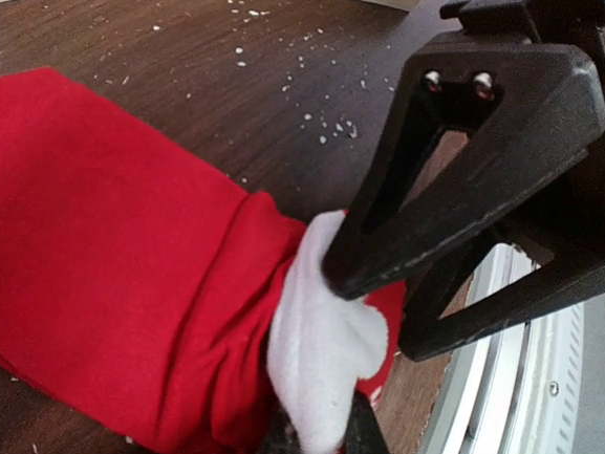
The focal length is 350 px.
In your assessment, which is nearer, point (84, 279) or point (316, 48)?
point (84, 279)

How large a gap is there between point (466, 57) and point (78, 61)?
0.455 feet

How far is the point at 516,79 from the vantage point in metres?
0.061

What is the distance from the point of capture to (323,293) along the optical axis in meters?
0.091

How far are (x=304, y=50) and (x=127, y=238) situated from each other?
0.141 m

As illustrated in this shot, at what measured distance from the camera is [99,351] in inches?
3.06

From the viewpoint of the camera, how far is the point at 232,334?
0.299 feet

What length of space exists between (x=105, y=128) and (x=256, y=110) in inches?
2.54

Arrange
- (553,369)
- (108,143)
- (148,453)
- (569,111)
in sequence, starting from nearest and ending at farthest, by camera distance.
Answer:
(569,111) < (148,453) < (108,143) < (553,369)

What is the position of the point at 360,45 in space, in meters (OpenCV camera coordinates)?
(0.037, -0.121, 0.212)

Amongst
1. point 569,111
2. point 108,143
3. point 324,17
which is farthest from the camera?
point 324,17

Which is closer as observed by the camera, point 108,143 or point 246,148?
point 108,143

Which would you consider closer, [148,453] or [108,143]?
[148,453]

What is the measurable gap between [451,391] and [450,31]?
0.144 m

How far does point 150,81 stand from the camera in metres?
0.124

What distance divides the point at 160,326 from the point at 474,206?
8.4 centimetres

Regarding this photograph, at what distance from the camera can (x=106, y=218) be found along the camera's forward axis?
93mm

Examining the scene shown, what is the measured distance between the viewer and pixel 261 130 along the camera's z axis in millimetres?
141

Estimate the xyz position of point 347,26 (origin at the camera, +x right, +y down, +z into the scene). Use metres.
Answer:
(0.030, -0.139, 0.216)

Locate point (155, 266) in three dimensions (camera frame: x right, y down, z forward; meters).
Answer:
(-0.042, 0.011, 0.095)

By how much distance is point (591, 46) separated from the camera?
0.057 metres

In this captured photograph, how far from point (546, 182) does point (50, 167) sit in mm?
132

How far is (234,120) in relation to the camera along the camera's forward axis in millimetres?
136
